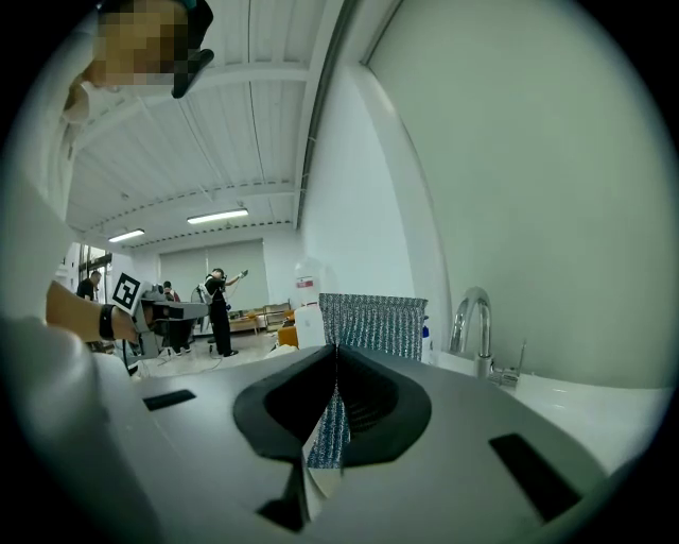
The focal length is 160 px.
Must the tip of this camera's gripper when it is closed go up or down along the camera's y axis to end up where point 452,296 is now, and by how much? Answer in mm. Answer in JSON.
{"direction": "down", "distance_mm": 51}

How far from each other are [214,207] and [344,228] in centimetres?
281.3

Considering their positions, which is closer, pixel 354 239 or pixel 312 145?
pixel 354 239

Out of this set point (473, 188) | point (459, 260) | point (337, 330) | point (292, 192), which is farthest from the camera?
point (292, 192)

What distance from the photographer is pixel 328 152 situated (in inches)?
47.49

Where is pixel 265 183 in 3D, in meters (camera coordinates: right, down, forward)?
(-1.245, -1.454, 2.404)

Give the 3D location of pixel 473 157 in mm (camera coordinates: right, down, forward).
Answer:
(419, -347, 352)

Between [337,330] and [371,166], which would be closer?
[337,330]

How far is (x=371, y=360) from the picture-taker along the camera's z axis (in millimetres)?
85

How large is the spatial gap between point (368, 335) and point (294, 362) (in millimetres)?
60

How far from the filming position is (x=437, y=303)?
52.3 centimetres

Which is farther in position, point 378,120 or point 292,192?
point 292,192

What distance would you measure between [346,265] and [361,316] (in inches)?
39.79

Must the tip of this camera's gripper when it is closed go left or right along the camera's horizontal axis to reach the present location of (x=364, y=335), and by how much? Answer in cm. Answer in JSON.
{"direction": "right", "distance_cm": 2.6}

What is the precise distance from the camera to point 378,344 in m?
0.11

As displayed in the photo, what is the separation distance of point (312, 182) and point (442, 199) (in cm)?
187.0

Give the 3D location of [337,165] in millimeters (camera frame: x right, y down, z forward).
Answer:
(-9, -746, 1041)

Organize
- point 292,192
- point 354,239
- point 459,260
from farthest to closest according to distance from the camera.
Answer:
1. point 292,192
2. point 354,239
3. point 459,260

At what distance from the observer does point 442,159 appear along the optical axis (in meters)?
0.46

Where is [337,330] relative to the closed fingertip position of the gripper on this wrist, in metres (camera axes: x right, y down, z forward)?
(0.006, -0.006, 0.011)

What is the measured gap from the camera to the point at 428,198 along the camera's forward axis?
1.838ft

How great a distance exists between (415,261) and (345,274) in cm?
69.2

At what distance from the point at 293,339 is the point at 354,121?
7.175 feet

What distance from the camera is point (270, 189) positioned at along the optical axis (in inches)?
96.23

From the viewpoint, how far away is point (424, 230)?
1.777ft

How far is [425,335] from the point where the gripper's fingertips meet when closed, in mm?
381

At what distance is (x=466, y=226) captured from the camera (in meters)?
0.44
